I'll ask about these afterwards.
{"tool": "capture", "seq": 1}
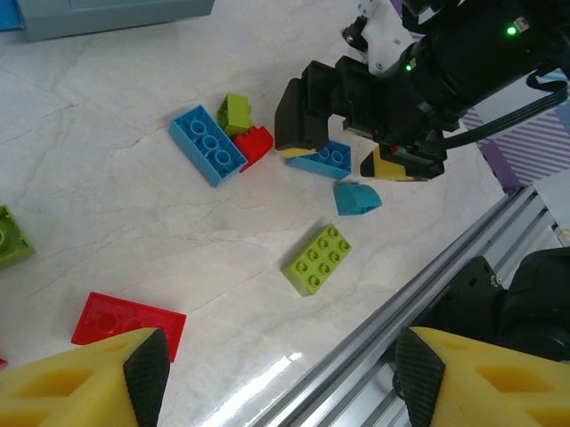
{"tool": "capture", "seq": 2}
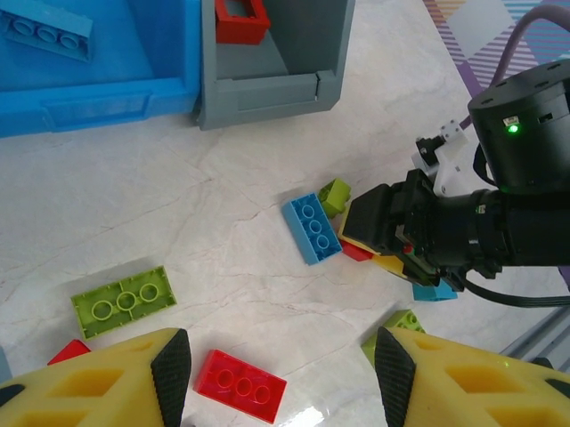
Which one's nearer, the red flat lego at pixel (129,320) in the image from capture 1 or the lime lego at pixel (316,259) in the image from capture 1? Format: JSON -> {"estimate": "red flat lego"}
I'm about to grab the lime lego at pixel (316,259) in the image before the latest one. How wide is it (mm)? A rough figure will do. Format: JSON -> {"estimate_mm": 33}
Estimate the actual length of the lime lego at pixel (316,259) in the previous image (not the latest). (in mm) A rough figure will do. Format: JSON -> {"estimate_mm": 67}
